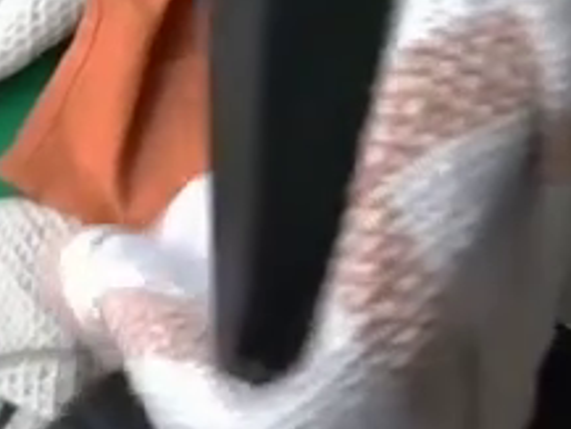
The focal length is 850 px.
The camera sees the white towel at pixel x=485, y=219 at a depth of 6.3 centimeters.
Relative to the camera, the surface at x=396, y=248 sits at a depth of 6.1 centimeters.
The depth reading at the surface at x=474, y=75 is 6.2 centimeters.
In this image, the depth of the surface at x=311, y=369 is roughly 6.4 centimeters.
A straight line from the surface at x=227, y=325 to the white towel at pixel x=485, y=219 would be 2.1 centimeters long.
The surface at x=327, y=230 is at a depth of 6.2 centimeters.
